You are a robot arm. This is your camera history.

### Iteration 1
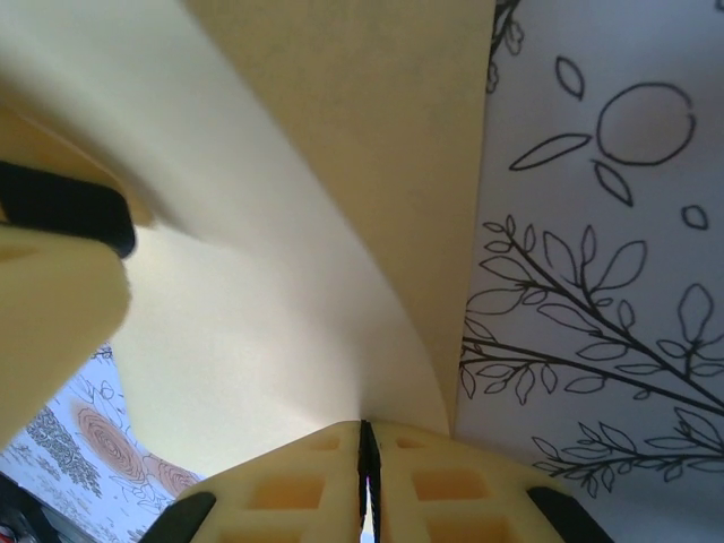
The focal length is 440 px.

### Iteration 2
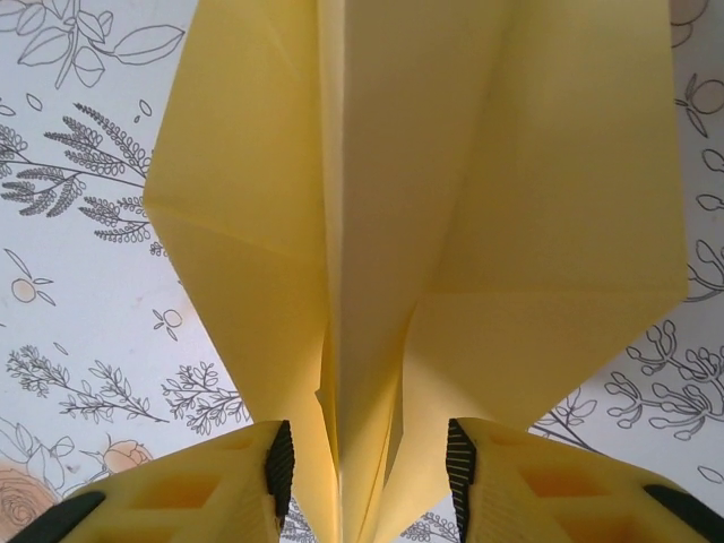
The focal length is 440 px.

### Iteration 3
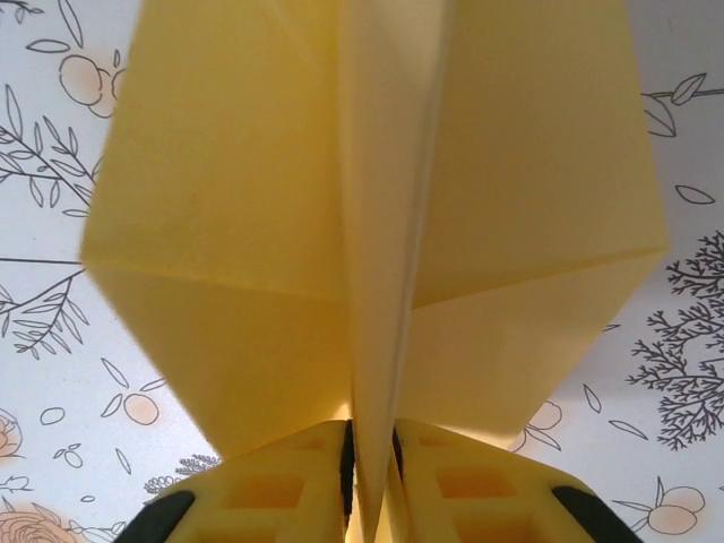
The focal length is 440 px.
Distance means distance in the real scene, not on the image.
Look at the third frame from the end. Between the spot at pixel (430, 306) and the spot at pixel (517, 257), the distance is 0.016 metres.
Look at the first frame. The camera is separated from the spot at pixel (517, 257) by 0.061 metres.
